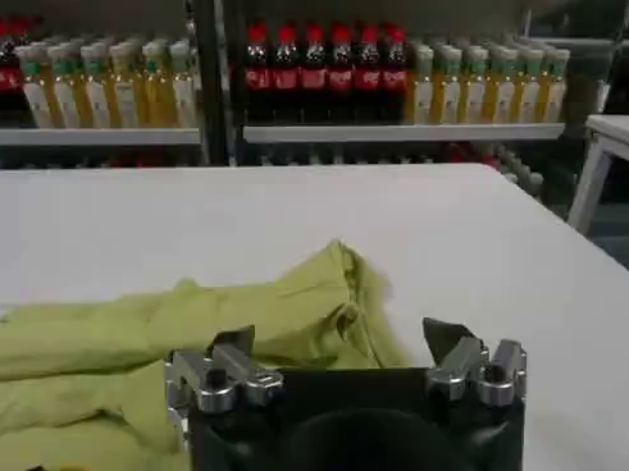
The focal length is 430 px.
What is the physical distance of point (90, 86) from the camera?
1091mm

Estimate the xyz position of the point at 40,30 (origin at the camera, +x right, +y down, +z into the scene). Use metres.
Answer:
(-0.767, -0.575, 1.221)

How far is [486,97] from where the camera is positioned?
1140mm

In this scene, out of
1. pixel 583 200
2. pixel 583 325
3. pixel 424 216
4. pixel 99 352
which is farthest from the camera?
pixel 583 200

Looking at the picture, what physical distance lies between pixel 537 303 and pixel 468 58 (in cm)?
93.1

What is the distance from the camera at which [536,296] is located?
367 mm

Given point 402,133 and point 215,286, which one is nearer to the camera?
point 215,286

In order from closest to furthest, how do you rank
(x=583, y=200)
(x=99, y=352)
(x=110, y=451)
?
(x=110, y=451)
(x=99, y=352)
(x=583, y=200)

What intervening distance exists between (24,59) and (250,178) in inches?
32.85

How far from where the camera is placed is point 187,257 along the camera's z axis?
16.73 inches

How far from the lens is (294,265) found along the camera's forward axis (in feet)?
1.35

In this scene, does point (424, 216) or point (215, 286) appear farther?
point (424, 216)

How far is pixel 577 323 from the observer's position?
1.096 feet

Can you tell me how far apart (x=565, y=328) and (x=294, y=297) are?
21.9cm

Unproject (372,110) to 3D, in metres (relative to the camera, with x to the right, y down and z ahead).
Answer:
(0.158, -0.339, 1.154)

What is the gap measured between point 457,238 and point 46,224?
46.0 cm

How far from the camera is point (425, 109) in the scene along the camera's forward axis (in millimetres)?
1143

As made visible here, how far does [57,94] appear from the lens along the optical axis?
109.4cm

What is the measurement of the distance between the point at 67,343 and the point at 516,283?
14.58 inches

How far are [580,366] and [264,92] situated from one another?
1005 millimetres

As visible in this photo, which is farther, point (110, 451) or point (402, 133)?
point (402, 133)

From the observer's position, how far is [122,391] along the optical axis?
10.55 inches

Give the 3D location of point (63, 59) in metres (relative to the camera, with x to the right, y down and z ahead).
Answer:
(-0.622, -0.436, 1.077)
